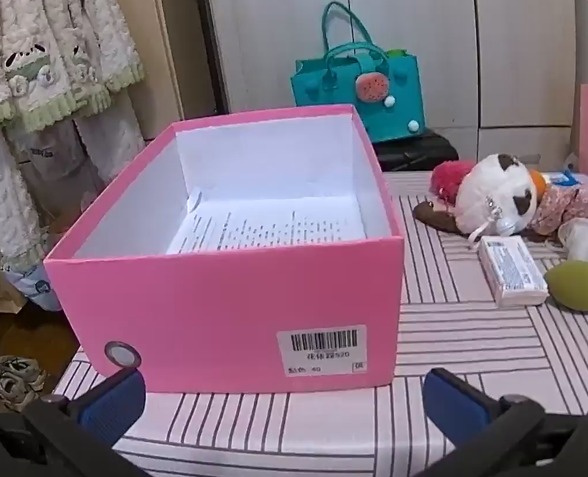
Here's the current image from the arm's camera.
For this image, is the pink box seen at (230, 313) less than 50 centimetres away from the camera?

yes

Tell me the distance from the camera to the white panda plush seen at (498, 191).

36.3 centimetres

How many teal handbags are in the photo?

There is one teal handbag.

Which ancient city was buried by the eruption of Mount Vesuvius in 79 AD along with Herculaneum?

Pompeii was buried by that eruption along with Herculaneum.

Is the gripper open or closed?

The gripper is open, with its two fingers spread wide apart.

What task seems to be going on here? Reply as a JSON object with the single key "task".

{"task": "handling an open shoebox on a table, perhaps to move it or put things in it"}

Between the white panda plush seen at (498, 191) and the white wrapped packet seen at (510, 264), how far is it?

7.2 centimetres

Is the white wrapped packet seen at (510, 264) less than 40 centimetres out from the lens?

yes

